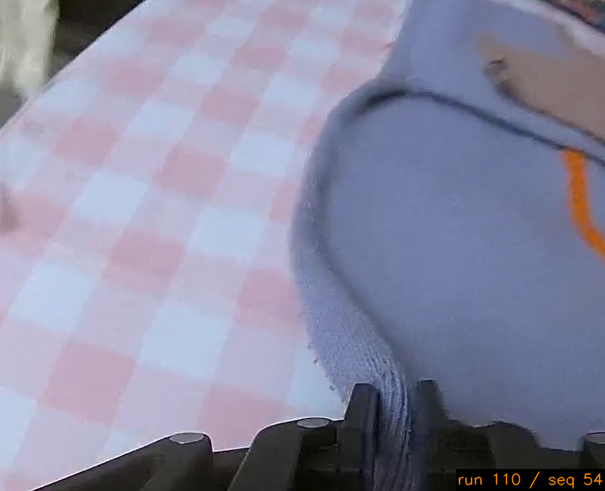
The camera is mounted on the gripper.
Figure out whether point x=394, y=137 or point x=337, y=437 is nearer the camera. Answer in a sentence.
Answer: Between point x=394, y=137 and point x=337, y=437, the nearer to the camera turns out to be point x=337, y=437.
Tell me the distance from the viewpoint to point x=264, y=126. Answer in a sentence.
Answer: As far as I can tell, point x=264, y=126 is 27.9 cm from the camera.
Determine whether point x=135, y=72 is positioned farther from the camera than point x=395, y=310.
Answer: Yes
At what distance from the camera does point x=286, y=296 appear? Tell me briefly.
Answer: From the lens, point x=286, y=296 is about 21.7 cm away.
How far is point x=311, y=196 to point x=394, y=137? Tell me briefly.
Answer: The distance separating point x=311, y=196 and point x=394, y=137 is roughly 7.2 cm.
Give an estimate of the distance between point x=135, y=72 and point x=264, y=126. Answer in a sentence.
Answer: Measured in 3D, the distance from point x=135, y=72 to point x=264, y=126 is 7.8 cm.
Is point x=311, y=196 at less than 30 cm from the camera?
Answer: Yes
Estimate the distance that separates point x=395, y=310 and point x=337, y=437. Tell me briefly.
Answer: distance from point x=395, y=310 to point x=337, y=437 is roughly 11.5 cm
